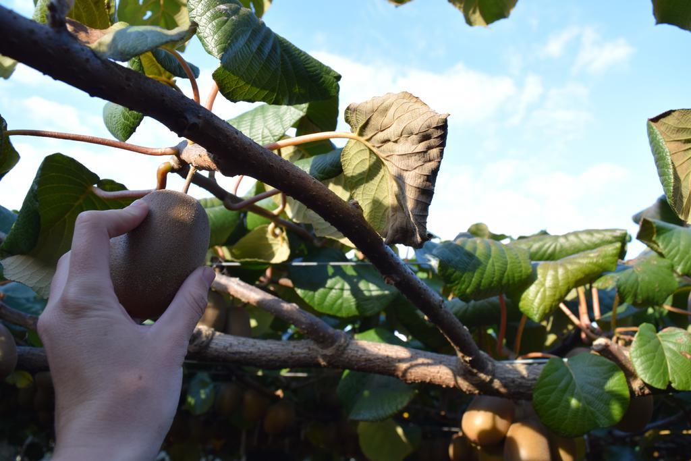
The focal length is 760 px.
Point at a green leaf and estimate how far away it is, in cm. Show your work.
Location: (395, 164)
Endpoints: (392, 93), (397, 242)
Apparent span = sqrt((397 - 392)^2 + (242 - 93)^2) = 149 px
Physical span ≈ 8.5 cm
Distance from the camera = focal length * physical span / apparent span = 760 * 8.5 / 149 = 43.4 cm
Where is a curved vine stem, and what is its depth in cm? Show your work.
Location: (94, 141)
Endpoints: (7, 130), (179, 152)
Apparent span = sqrt((179 - 7)^2 + (152 - 130)^2) = 173 px
Physical span ≈ 9.6 cm
Distance from the camera = focal length * physical span / apparent span = 760 * 9.6 / 173 = 42.2 cm
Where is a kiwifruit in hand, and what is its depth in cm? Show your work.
Location: (159, 253)
Endpoints: (127, 311), (189, 196)
Apparent span = sqrt((189 - 127)^2 + (311 - 196)^2) = 131 px
Physical span ≈ 7.0 cm
Distance from the camera = focal length * physical span / apparent span = 760 * 7.0 / 131 = 40.6 cm
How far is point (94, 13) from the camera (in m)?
0.464
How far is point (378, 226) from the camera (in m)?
0.453
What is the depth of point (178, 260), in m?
0.409
